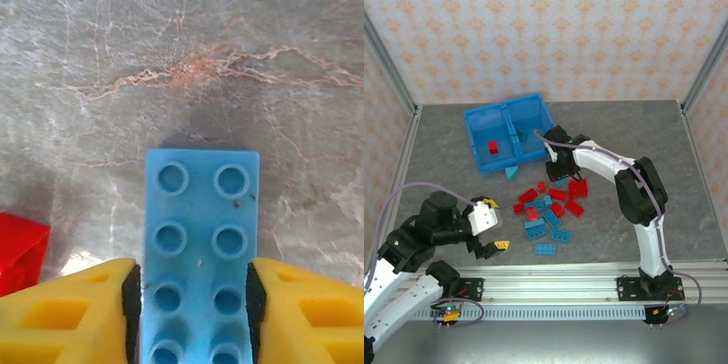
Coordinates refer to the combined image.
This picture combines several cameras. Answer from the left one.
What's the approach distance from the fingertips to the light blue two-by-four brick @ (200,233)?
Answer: 1.6 cm
